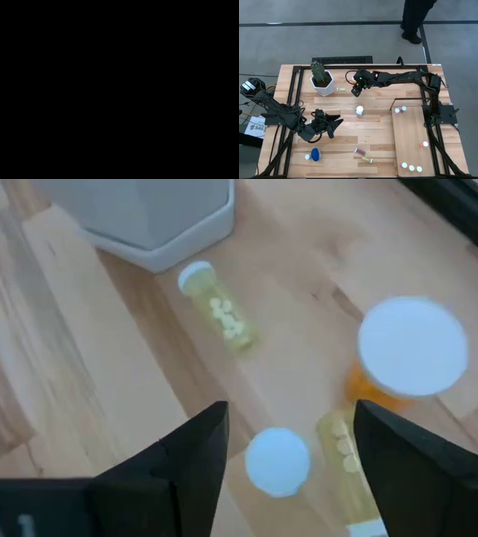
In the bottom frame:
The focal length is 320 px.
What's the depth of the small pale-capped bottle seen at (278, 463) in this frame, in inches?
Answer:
5.0in
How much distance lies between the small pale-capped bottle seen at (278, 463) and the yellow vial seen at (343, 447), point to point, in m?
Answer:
0.069m
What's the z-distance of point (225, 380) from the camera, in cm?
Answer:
21.0cm
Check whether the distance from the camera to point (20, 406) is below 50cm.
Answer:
yes
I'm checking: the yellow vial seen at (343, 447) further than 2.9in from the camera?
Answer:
yes
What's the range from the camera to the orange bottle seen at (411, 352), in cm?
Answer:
12.8cm
